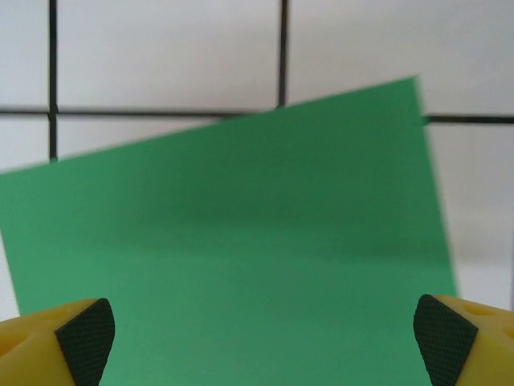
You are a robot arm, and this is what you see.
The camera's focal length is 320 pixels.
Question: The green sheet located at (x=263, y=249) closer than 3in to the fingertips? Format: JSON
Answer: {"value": true}

